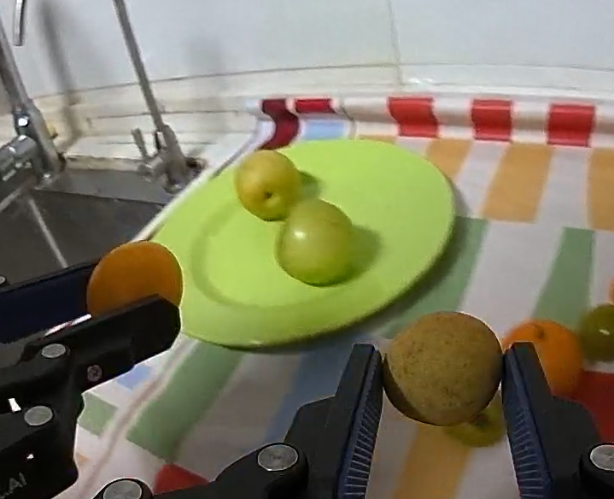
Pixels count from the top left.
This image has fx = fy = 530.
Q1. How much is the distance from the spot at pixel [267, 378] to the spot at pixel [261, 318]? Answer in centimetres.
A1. approximately 3.8 cm

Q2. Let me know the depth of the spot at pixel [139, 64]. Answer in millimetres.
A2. approximately 458 mm

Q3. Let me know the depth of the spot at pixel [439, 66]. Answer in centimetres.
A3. approximately 42.4 cm

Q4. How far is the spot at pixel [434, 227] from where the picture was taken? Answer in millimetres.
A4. approximately 320 mm

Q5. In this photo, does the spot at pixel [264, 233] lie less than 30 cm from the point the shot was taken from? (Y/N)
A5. N

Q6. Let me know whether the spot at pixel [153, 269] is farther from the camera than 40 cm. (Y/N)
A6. N

